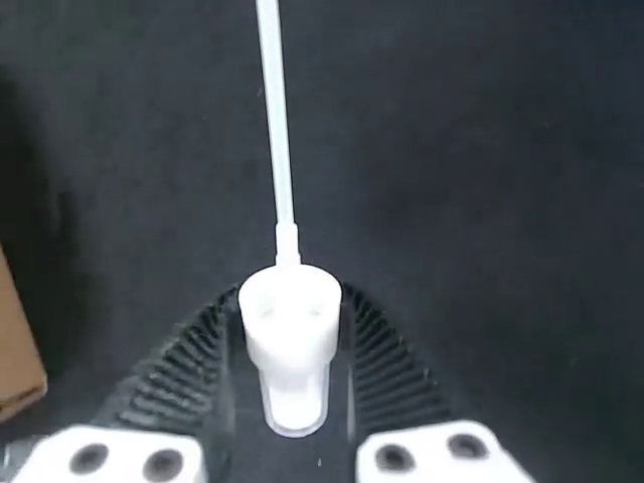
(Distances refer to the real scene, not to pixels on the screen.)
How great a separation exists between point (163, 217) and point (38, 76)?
84 mm

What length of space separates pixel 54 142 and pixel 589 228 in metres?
0.231

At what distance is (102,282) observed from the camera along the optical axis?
20.4cm

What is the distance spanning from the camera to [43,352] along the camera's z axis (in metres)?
0.207

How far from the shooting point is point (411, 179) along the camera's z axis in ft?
0.631

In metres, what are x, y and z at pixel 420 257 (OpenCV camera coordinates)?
(0.044, 0.009, 0.193)

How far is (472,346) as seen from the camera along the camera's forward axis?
19.2 centimetres

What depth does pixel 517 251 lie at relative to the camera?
7.46 inches

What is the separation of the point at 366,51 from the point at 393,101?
0.078 feet

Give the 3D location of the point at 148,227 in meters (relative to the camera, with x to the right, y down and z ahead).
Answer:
(-0.074, -0.003, 0.201)

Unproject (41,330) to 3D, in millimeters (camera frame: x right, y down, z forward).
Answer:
(-123, 43, 207)

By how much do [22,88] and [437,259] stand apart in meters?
0.197

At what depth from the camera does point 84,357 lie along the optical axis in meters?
0.205

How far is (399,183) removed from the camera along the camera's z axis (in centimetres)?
19.3

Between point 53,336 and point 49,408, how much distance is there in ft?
0.107

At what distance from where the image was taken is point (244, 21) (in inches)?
7.71

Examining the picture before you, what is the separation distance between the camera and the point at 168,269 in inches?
7.92
